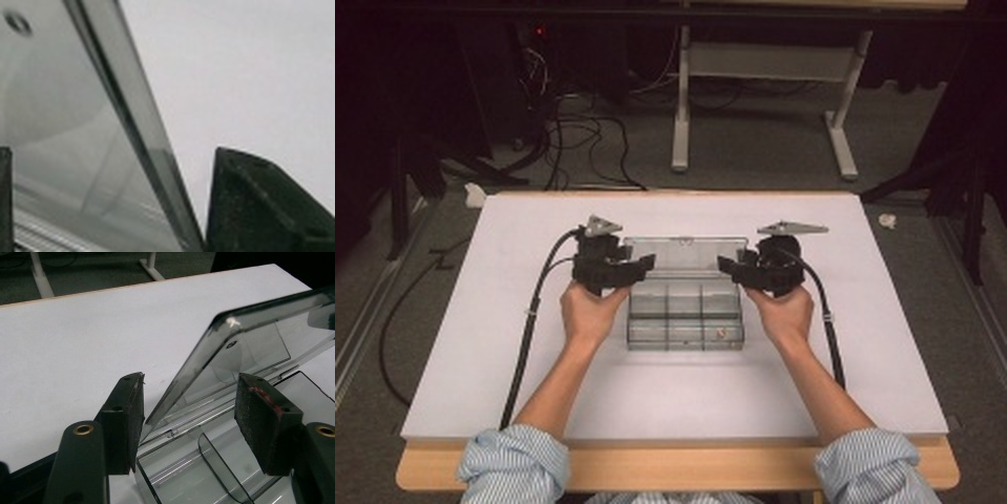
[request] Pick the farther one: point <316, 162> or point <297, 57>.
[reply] Point <297, 57>
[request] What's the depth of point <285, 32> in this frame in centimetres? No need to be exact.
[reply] Around 29 cm
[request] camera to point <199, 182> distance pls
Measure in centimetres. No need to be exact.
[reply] Around 23 cm
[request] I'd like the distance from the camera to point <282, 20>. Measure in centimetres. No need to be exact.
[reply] Around 30 cm
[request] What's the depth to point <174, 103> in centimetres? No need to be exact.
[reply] Around 26 cm
